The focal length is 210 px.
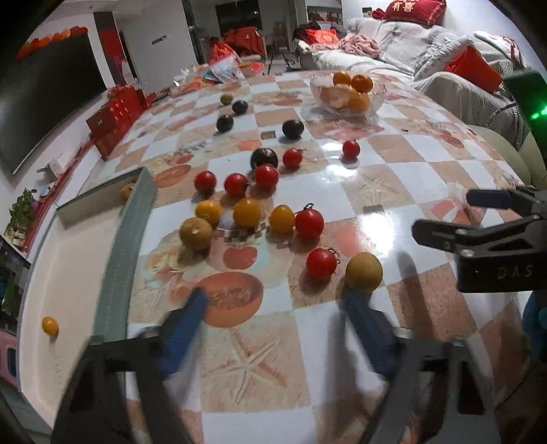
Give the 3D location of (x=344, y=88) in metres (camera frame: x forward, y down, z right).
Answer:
(0.249, -0.218, 0.103)

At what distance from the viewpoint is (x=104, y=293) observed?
104 mm

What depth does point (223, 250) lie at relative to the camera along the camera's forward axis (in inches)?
6.23

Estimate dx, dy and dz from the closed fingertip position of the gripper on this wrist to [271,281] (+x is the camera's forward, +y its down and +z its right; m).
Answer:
(0.009, -0.003, -0.003)

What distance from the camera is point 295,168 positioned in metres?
0.20

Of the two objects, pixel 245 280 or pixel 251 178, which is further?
pixel 251 178

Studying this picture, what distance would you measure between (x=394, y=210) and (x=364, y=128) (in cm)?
15.4

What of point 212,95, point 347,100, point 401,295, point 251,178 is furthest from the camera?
point 212,95

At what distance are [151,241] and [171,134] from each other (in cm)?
24.2

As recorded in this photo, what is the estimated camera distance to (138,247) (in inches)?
6.38

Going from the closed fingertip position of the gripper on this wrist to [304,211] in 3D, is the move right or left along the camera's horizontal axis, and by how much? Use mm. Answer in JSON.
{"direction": "right", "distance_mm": 21}

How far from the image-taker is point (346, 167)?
7.83 inches

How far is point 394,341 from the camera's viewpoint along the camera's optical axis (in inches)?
2.54

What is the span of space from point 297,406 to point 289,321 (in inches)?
2.15

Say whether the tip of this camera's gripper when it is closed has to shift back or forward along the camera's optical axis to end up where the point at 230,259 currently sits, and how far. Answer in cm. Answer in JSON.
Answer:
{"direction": "forward", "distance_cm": 2.3}

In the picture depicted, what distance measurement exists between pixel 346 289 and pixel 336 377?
0.189 feet

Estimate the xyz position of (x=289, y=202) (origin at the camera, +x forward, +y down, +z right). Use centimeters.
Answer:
(17.9, -2.6, 1.2)

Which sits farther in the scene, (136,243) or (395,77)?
(395,77)

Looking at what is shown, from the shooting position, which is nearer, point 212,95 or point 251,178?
point 251,178

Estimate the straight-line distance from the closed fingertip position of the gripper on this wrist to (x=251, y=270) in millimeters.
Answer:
24

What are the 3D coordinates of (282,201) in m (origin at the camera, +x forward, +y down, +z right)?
(0.181, -0.028, 0.006)

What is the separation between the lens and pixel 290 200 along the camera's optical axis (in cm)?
18.0

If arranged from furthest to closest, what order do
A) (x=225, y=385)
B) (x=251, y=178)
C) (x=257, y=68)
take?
(x=257, y=68), (x=251, y=178), (x=225, y=385)

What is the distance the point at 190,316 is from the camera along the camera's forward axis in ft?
0.30

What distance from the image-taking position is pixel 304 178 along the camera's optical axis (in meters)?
0.20

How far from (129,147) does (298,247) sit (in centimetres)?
39.7

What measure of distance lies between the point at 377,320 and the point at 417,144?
257mm
